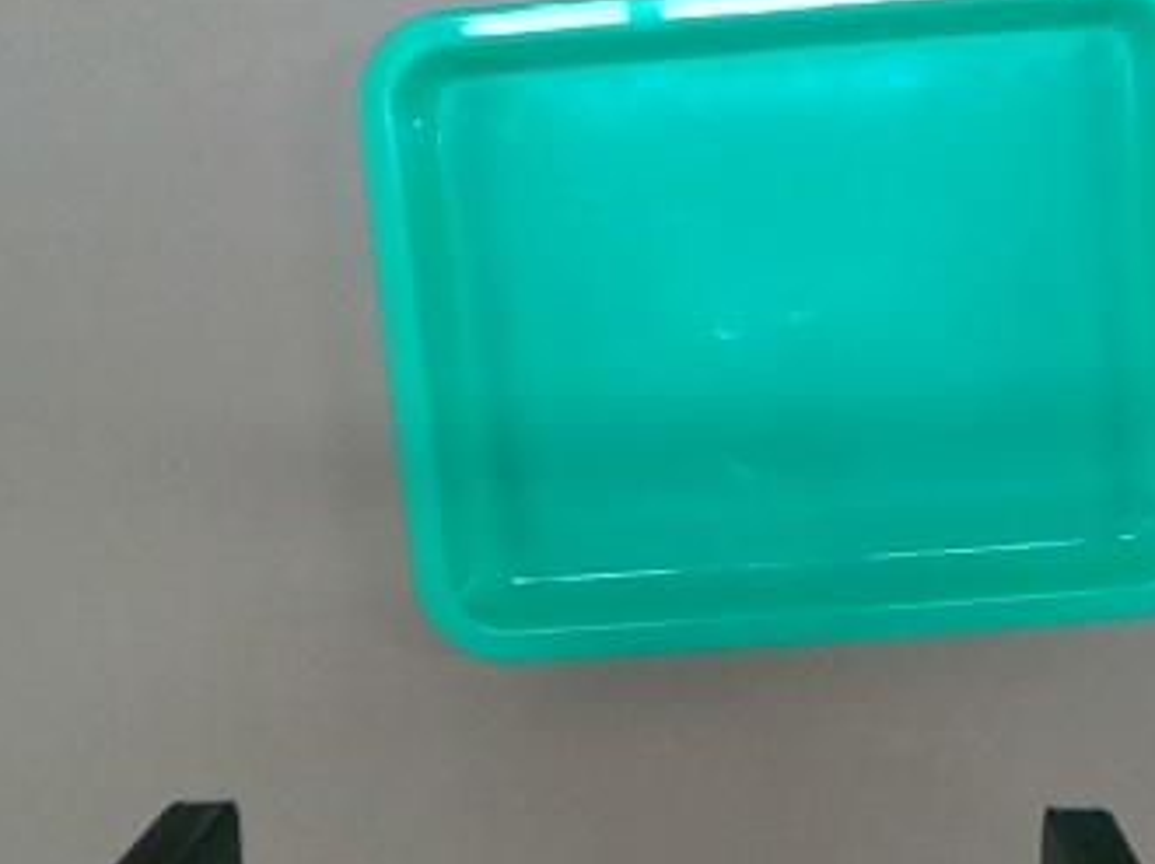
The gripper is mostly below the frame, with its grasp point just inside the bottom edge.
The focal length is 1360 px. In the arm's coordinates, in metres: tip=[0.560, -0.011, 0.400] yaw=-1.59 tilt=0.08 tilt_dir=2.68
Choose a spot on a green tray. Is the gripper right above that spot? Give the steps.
Green tray: at (803, 295)
Where the gripper would land: (741, 320)
Offset right in the picture: about 0.026 m
Offset up in the picture: about 0.010 m
Picture right, in the arm's axes = (cos(yaw), sin(yaw)) = (cos(-1.59), sin(-1.59)) = (-0.019, -1.000)
Picture up, in the arm's axes = (-sin(yaw), cos(yaw)) = (1.000, -0.019)
Move = offset right * picture right + offset up * picture up = 0.026 * (-0.019, -1.000) + 0.010 * (1.000, -0.019) = (0.010, -0.026) m
Target = tip + move = (0.560, -0.011) + (0.010, -0.026) = (0.570, -0.037) m
Length of the move = sqrt(0.010^2 + (-0.026)^2) = 0.028 m
Lined up (within 0.02 m)? 0.028 >= 0.02, so no
